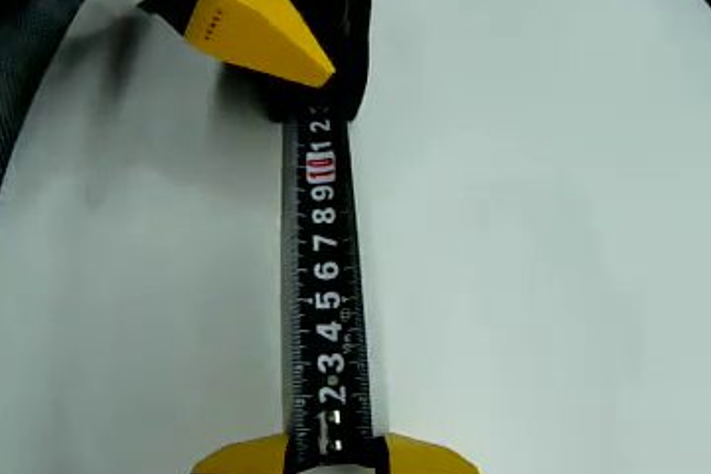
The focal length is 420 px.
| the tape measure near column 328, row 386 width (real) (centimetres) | 2.3 |
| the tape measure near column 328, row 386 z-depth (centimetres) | 11.1 |
